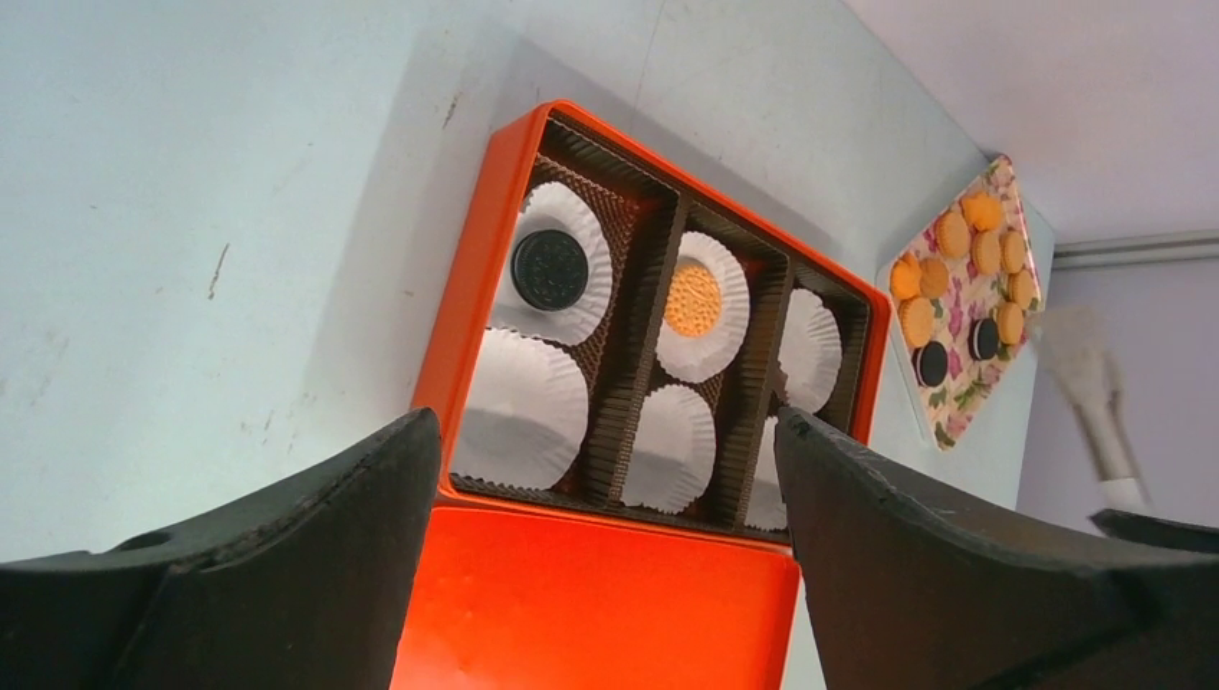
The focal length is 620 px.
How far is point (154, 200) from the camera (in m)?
0.253
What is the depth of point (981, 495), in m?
0.691
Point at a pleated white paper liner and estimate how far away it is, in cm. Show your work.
Position in the image: (557, 209)
Edge pixels: (542, 337), (578, 195)
Apparent size = √((578 - 542)² + (337 - 195)²) = 146 px
Real size ≈ 8.6 cm
Distance from the camera = focal length · real size / apparent size = 620 · 8.6 / 146 = 36.5 cm
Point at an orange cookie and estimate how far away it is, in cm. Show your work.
Position in the image: (916, 312)
Edge pixels: (916, 298), (916, 347)
Apparent size = 347 - 298 = 49 px
Real size ≈ 4.6 cm
Distance from the camera = focal length · real size / apparent size = 620 · 4.6 / 49 = 58.2 cm
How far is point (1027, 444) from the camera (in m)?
0.802
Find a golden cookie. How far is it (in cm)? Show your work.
Position in the image: (696, 302)
Edge pixels: (686, 334), (703, 266)
Apparent size = √((703 - 686)² + (334 - 266)²) = 70 px
Real size ≈ 4.8 cm
Distance from the camera = focal length · real size / apparent size = 620 · 4.8 / 70 = 42.5 cm
